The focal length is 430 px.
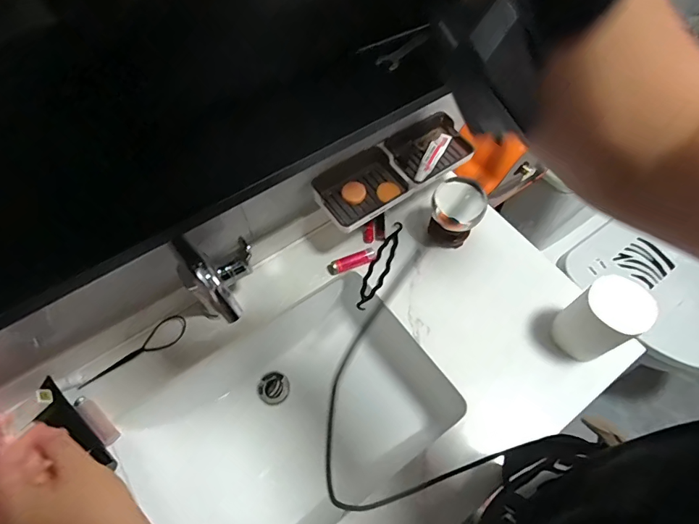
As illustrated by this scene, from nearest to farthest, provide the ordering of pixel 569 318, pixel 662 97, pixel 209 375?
pixel 662 97 → pixel 569 318 → pixel 209 375

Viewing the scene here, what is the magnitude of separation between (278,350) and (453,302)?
0.332 m

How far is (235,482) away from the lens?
725mm

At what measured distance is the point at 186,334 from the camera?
0.699m

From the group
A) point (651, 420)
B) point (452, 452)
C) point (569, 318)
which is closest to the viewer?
point (452, 452)

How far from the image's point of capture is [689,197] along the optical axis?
0.231m

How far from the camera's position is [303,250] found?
2.455 ft

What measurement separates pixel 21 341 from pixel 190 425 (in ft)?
0.913

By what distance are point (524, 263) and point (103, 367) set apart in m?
0.695

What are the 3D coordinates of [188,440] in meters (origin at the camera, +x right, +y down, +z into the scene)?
(-0.265, 0.294, 0.710)

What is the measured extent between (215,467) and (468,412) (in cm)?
42.5

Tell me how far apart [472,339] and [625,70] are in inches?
20.71

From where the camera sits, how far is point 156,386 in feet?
2.241

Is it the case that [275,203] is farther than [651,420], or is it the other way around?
[651,420]

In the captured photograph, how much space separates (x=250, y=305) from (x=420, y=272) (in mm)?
287

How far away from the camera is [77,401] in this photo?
60.4 cm

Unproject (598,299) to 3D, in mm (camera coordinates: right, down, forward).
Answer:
(325, 49, 561)

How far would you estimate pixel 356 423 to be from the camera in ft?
2.362

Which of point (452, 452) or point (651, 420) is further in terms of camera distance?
point (651, 420)

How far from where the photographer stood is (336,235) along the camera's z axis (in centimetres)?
76.0

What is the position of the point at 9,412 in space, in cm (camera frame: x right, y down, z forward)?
(-47.7, 21.2, 60.5)

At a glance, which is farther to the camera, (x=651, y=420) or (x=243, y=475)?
(x=651, y=420)

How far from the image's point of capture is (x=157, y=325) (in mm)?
682
